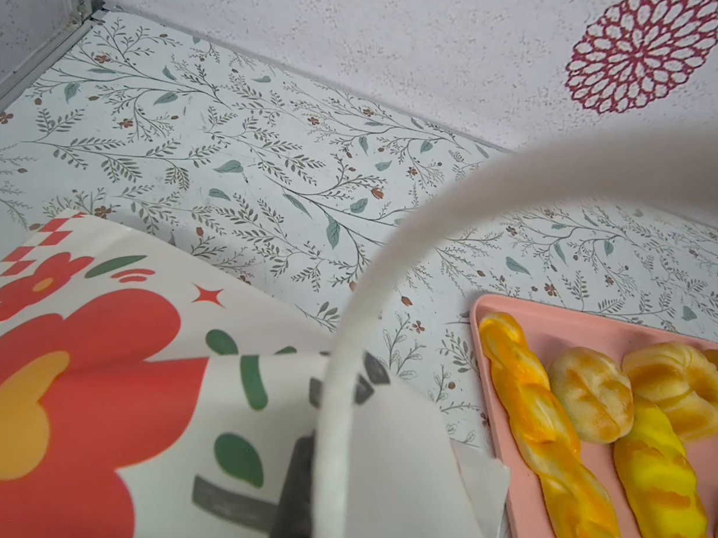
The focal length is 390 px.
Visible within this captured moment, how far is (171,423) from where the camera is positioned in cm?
11.6

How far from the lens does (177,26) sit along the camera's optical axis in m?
0.529

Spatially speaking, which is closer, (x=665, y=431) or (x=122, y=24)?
(x=665, y=431)

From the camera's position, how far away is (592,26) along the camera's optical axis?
524 mm

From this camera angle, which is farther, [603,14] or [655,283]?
[655,283]

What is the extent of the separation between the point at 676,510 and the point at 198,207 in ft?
1.530

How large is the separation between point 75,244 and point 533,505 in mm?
381

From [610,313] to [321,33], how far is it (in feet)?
1.661

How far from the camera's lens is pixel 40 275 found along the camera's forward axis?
0.200m

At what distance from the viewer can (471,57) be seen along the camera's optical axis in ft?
1.827

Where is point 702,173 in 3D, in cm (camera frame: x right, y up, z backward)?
(5.6, 1.5, -7.0)

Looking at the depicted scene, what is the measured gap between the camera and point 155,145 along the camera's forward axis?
0.386m

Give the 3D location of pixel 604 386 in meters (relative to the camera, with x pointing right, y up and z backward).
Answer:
(0.211, -0.094, -0.376)

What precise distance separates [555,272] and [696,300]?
0.773 ft

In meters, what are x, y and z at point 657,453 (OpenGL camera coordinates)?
(0.247, -0.142, -0.371)

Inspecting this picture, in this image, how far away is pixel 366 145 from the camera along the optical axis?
1.669 feet

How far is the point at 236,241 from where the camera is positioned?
0.366 metres

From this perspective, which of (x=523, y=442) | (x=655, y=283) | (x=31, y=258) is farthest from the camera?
(x=655, y=283)

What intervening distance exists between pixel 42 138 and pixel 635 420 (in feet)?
1.988

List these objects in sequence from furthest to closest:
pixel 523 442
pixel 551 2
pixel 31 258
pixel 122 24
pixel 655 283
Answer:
pixel 655 283
pixel 551 2
pixel 122 24
pixel 523 442
pixel 31 258

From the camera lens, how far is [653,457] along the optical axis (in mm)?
370

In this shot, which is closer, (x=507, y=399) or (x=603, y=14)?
(x=507, y=399)

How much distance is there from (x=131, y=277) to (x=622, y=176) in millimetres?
201
